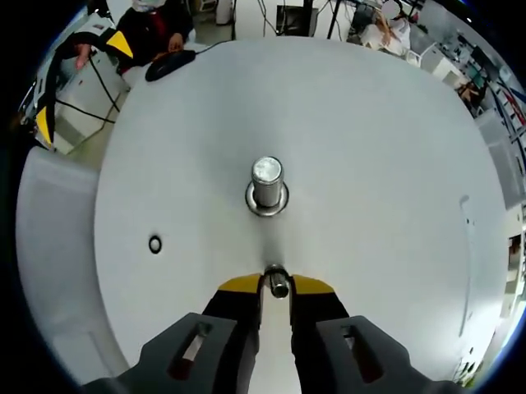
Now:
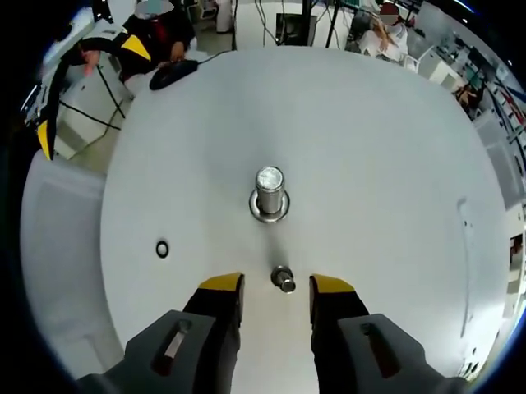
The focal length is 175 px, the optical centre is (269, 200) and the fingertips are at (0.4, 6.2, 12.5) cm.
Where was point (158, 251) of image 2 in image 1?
[151, 247]
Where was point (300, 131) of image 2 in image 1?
[300, 121]
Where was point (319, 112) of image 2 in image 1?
[319, 103]
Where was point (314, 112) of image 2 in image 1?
[314, 103]
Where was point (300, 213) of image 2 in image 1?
[297, 207]
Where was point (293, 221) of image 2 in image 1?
[291, 215]
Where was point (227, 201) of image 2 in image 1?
[223, 195]
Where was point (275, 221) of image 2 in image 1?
[273, 214]
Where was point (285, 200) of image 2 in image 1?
[284, 193]
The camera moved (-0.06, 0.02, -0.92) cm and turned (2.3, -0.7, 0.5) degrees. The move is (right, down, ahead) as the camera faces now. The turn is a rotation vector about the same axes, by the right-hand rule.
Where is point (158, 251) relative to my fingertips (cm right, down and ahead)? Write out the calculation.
Same point in image 1: (151, 247)
Lens distortion: too large to triangulate
Depth ≈ 15.6 cm
Right of the camera ≈ -12.0 cm
Down from the camera ≈ 5.5 cm
Offset = (right, down, depth) - fingertips = (-12.0, 5.5, 15.6) - (0.4, 6.2, 12.5) = (-12.4, -0.7, 3.1) cm
Between the fingers? no
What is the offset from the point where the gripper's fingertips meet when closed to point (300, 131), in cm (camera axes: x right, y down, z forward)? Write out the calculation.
Same point in image 1: (300, 121)
Lens distortion: small
Without the rotation = (300, 121) rotated by (-2.3, 0.7, -0.5) degrees = (301, 129)
Shift in y = 129 - 131 = -2 px, too small to triangulate
Depth ≈ 20.2 cm
Right of the camera ≈ 3.8 cm
Down from the camera ≈ -8.5 cm
Offset = (right, down, depth) - fingertips = (3.8, -8.5, 20.2) - (0.4, 6.2, 12.5) = (3.4, -14.7, 7.7) cm
Between the fingers? no
